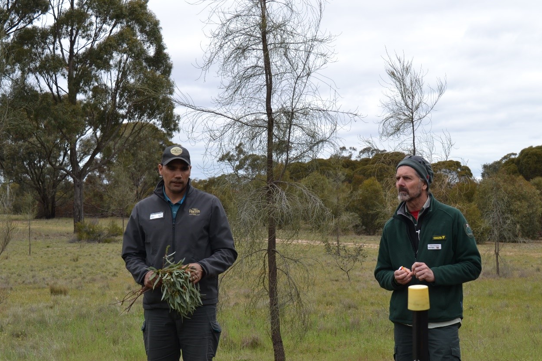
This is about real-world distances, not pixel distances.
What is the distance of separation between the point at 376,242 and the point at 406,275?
35.3 m

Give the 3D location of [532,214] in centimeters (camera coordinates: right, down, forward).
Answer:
(2184, 282, 4589)

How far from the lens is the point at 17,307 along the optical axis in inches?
463

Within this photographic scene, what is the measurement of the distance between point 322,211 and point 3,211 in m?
5.66

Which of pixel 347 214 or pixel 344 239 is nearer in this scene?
pixel 347 214

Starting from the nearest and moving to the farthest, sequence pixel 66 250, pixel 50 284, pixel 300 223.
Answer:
1. pixel 300 223
2. pixel 50 284
3. pixel 66 250

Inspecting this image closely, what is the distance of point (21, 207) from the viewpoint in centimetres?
3451

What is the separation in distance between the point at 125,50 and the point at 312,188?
1152 inches

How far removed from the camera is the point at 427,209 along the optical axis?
3.58 m

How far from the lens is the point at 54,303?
40.5 feet

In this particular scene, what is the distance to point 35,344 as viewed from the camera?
325 inches

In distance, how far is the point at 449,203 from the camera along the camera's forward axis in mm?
10645

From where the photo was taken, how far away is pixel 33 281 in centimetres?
1615

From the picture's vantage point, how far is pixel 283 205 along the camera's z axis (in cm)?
612

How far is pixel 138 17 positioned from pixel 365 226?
2508cm

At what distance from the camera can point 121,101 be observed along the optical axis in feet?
112

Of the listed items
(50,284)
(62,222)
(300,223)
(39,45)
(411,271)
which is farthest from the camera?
(62,222)

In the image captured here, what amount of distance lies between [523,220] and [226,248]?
151 ft

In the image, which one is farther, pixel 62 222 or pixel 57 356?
pixel 62 222

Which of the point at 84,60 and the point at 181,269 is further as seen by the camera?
the point at 84,60

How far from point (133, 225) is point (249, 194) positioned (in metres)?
2.63

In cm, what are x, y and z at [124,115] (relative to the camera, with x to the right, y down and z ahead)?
(-923, -409, 3500)

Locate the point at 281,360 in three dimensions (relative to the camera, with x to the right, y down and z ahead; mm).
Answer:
(125, 2244, 6856)
